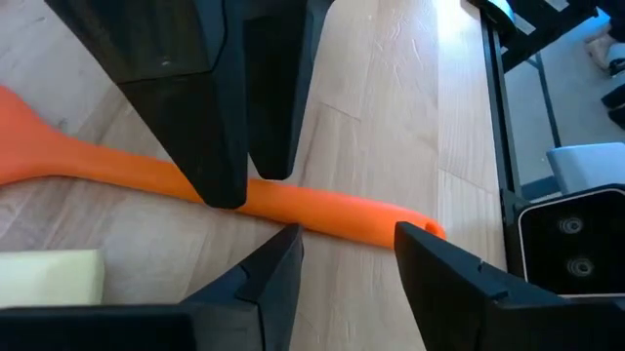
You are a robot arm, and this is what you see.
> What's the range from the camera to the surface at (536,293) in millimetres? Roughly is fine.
60 mm
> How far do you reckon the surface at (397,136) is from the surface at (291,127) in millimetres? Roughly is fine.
76 mm
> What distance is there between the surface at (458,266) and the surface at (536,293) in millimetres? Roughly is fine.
15 mm
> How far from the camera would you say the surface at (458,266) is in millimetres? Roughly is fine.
72 mm
